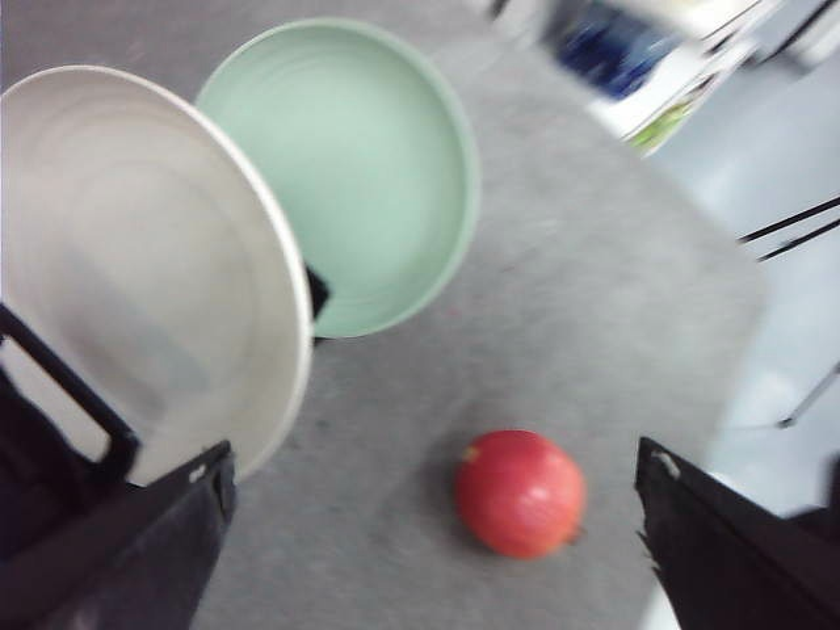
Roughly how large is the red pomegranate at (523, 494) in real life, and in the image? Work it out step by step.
True span ≈ 8.4 cm
Edges: (456, 494), (584, 494)
Span in the image = 584 - 456 = 128 px
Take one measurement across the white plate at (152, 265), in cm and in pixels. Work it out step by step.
True span ≈ 20.2 cm
Edges: (21, 82), (277, 444)
Span in the image = √((277 - 21)² + (444 - 82)²) = 443 px
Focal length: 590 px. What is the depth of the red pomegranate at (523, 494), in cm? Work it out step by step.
Distance = focal length × true span / span in the image = 590 × 8.4 / 128 = 38.7 cm
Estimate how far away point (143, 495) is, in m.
0.099
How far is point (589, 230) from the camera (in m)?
0.671
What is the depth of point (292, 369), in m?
0.273
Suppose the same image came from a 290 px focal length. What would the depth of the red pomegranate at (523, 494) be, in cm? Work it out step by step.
Distance = focal length × true span / span in the image = 290 × 8.4 / 128 = 19.0 cm
